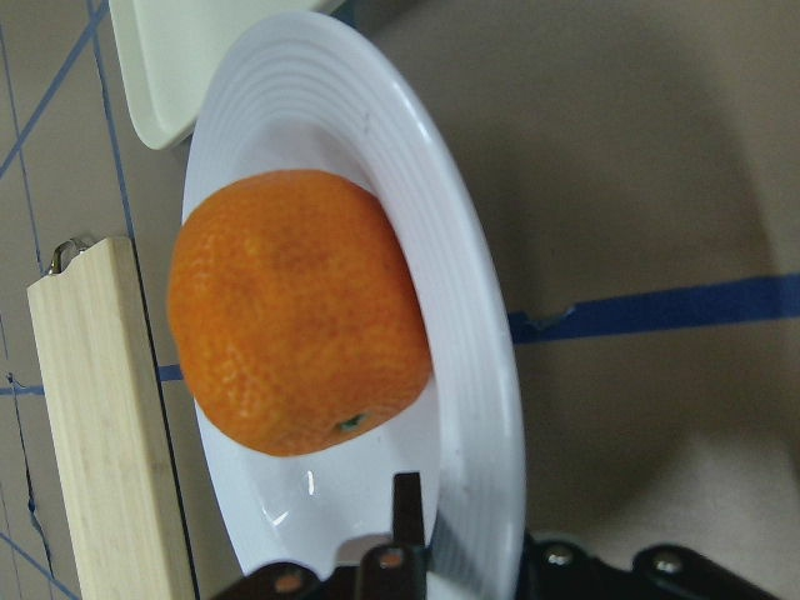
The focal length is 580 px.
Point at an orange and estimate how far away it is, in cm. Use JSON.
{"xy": [295, 319], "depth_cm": 12.8}
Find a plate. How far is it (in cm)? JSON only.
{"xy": [304, 96], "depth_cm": 16.0}
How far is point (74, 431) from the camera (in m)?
0.486
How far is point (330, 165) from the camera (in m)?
0.169
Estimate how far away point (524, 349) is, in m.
0.174
